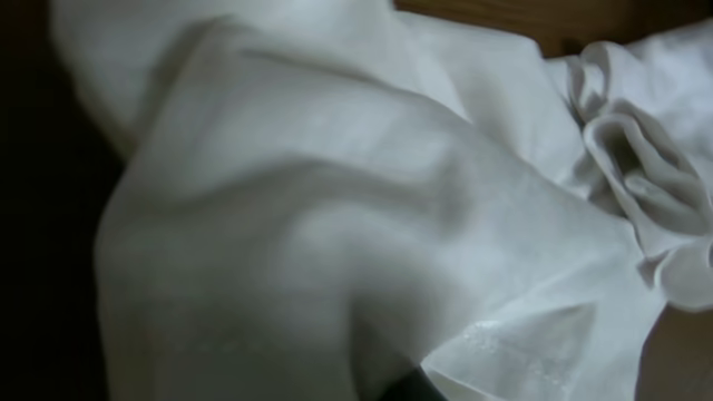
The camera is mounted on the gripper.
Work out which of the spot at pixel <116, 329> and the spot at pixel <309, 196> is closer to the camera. spot at pixel <116, 329>
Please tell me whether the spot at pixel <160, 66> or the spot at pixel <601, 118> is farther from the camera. spot at pixel <601, 118>
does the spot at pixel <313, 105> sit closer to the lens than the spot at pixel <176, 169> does Nope
